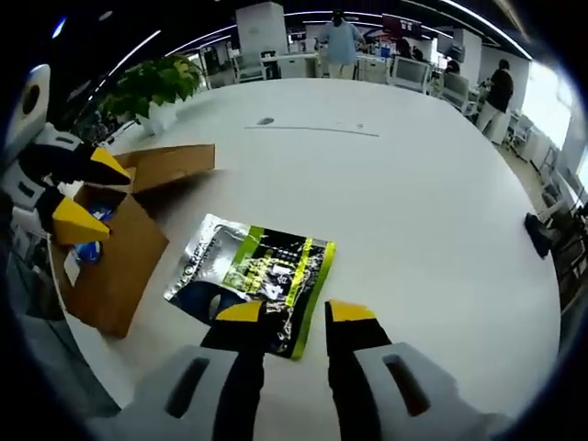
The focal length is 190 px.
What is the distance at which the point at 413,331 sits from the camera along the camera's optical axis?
0.422 ft

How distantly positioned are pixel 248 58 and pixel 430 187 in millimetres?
3373

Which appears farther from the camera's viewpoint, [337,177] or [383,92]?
[383,92]

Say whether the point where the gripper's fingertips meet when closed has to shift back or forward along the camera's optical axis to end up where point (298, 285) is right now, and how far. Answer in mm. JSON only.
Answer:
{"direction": "forward", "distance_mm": 43}

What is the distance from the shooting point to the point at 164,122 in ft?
1.71

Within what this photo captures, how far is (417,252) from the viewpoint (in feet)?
0.58

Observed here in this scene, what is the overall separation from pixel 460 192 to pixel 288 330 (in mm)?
315

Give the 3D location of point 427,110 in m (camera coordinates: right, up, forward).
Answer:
(0.441, 0.354, 0.459)

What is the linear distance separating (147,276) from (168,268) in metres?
0.03

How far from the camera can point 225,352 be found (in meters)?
0.06

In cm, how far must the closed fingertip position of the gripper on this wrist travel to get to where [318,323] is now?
4.3

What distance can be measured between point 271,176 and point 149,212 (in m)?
0.22

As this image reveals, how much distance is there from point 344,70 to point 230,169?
2.56 m

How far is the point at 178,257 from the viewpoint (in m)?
0.20

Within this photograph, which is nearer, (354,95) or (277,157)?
(277,157)

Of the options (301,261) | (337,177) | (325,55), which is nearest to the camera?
(301,261)

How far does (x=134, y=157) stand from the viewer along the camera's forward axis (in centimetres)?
33.2

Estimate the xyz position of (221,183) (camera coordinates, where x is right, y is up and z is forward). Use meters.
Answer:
(-0.111, 0.052, 0.278)

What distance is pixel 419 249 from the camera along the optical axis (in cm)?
18.0

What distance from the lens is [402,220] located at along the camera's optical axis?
207mm

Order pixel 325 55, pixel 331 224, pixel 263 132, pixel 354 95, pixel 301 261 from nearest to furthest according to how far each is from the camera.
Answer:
pixel 301 261
pixel 331 224
pixel 263 132
pixel 354 95
pixel 325 55

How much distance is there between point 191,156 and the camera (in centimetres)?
22.6

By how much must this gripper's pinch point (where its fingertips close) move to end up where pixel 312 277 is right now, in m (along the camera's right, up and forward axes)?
(0.005, 0.000, 0.046)

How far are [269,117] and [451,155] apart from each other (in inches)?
16.85

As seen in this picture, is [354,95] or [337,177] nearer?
[337,177]

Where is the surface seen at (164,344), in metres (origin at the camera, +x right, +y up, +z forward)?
(-0.134, -0.132, 0.133)

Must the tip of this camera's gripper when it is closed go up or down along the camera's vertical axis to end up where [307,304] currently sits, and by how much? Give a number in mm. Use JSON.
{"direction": "down", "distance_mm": 22}
